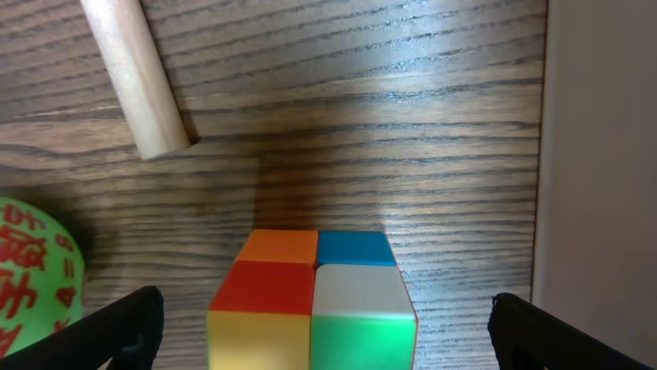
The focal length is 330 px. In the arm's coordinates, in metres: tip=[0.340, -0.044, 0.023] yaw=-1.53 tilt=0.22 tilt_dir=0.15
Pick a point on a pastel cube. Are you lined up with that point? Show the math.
Pastel cube: pixel (363, 313)
Where the gripper would land: (326, 304)
Error right in the image ≈ 0.009 m
Error up in the image ≈ 0.009 m (measured parallel to the ground, though from here the point appears below the landing spot)
Image right, in the arm's axes = (cos(yaw), sin(yaw)) = (cos(-1.53), sin(-1.53)) = (0.041, -0.999)
Image up, in the arm's axes = (-sin(yaw), cos(yaw)) = (0.999, 0.041)
Move = error right × image right + error up × image up = 0.009 × (0.041, -0.999) + 0.009 × (0.999, 0.041) = (0.009, -0.009) m
New position = tip + move = (0.340, -0.044) + (0.009, -0.009) = (0.349, -0.053) m
Length of the move = √(0.009² + (-0.009)²) = 0.013 m
Lined up (within 0.02 m)? 0.013 < 0.02, so yes
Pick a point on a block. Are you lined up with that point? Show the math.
Block: pixel (347, 247)
Where the gripper would land: (326, 304)
Error right in the image ≈ 0.006 m
Error up in the image ≈ 0.010 m
Image right, in the arm's axes = (cos(yaw), sin(yaw)) = (cos(-1.53), sin(-1.53)) = (0.041, -0.999)
Image up, in the arm's axes = (-sin(yaw), cos(yaw)) = (0.999, 0.041)
Move = error right × image right + error up × image up = 0.006 × (0.041, -0.999) + 0.010 × (0.999, 0.041) = (0.010, -0.006) m
New position = tip + move = (0.340, -0.044) + (0.010, -0.006) = (0.350, -0.050) m
Length of the move = √(0.010² + (-0.006)²) = 0.012 m
Lined up (within 0.02 m)? 0.012 < 0.02, so yes
